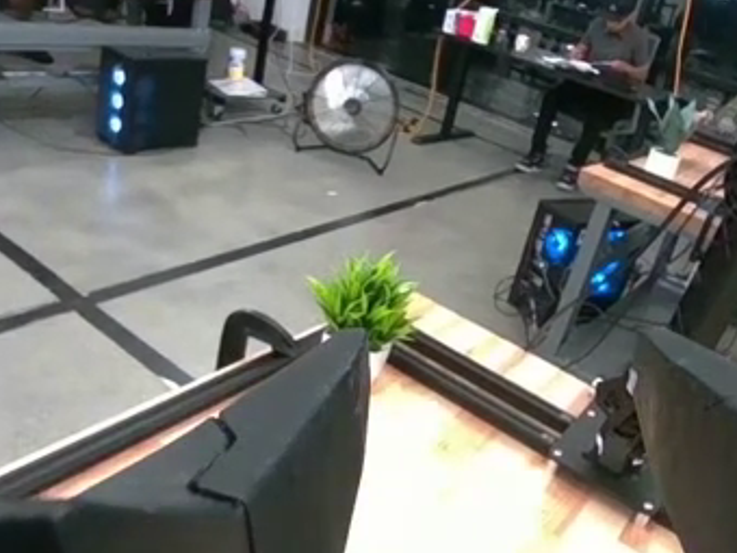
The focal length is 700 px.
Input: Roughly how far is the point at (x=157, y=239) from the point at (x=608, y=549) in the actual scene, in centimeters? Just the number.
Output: 288.1
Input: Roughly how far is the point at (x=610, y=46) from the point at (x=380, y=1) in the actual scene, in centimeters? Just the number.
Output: 221.2
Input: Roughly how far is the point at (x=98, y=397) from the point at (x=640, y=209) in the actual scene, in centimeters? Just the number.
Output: 173.9
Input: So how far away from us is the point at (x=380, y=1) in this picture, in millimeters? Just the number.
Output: 5655
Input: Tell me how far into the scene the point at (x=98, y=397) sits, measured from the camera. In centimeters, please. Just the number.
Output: 225.2
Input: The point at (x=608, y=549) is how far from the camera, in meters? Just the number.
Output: 0.718
